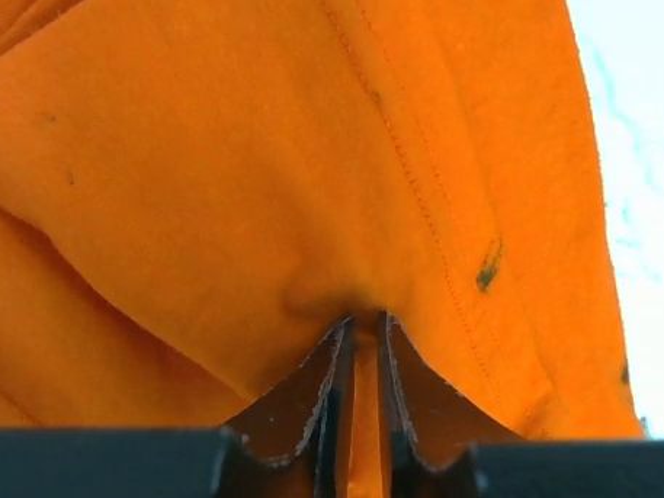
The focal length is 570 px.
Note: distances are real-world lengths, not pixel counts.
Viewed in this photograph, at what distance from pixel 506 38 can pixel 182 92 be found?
0.08 meters

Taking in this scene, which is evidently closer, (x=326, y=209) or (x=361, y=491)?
(x=326, y=209)

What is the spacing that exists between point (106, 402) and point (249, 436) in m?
0.07

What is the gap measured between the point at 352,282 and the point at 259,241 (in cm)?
2.5

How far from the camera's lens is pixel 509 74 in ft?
0.49

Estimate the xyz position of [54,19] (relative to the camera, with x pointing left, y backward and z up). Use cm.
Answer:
(5.3, -11.1, 4.4)

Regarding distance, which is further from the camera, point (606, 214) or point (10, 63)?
point (606, 214)

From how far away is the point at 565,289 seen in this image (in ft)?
0.57

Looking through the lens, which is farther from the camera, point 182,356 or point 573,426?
point 573,426

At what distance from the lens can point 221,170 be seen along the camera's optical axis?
125mm

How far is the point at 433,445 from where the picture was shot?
0.07 m

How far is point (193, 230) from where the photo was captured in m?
0.12

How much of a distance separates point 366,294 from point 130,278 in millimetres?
56

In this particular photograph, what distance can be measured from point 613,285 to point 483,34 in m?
0.09

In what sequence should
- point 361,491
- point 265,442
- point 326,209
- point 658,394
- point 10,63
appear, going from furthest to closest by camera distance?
point 658,394
point 361,491
point 326,209
point 10,63
point 265,442

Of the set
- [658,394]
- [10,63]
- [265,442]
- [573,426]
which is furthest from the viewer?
[658,394]

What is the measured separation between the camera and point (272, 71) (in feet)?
0.41

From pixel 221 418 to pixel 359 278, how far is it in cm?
4.9

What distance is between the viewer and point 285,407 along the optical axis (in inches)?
3.44

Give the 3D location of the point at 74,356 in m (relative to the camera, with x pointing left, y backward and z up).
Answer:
(0.055, -0.125, -0.023)

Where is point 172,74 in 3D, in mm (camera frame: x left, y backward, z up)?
(33, -119, 36)

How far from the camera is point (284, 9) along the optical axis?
124mm

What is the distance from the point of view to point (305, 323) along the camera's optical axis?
14.1 cm
